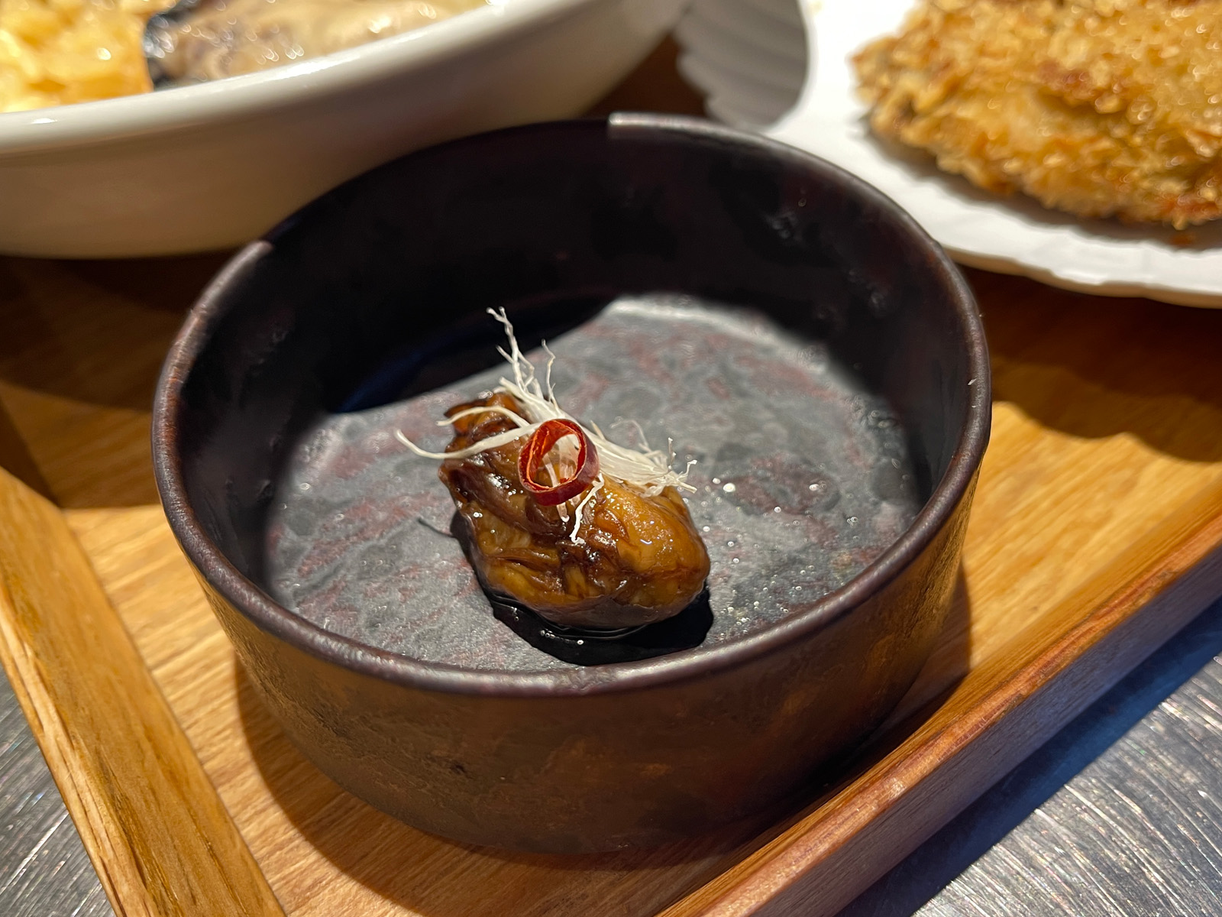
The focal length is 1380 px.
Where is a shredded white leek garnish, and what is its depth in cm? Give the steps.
Location: (547, 407)
Edges: (470, 407), (693, 490)
Size in the image = √((693 − 470)² + (490 − 407)²) = 238 px
True size ≈ 3.1 cm
Depth = focal length × true size ÷ size in the image = 1380 × 3.1 ÷ 238 = 18.0 cm
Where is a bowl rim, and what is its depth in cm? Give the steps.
Location: (617, 670)
Edges: (177, 536), (990, 407)
Size in the image = √((990 − 177)² + (536 − 407)²) = 823 px
True size ≈ 8.9 cm
Depth = focal length × true size ÷ size in the image = 1380 × 8.9 ÷ 823 = 14.9 cm
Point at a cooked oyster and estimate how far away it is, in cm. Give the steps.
Location: (572, 516)
Edges: (452, 409), (677, 611)
Size in the image = √((677 − 452)² + (611 − 409)²) = 302 px
True size ≈ 3.7 cm
Depth = focal length × true size ÷ size in the image = 1380 × 3.7 ÷ 302 = 16.9 cm
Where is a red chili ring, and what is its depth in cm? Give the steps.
Location: (544, 448)
Edges: (547, 505), (567, 421)
Size in the image = √((567 − 547)² + (505 − 421)²) = 86 px
True size ≈ 1.1 cm
Depth = focal length × true size ÷ size in the image = 1380 × 1.1 ÷ 86 = 17.7 cm
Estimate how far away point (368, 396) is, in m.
0.212
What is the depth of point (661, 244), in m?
0.221
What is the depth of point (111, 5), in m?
0.234
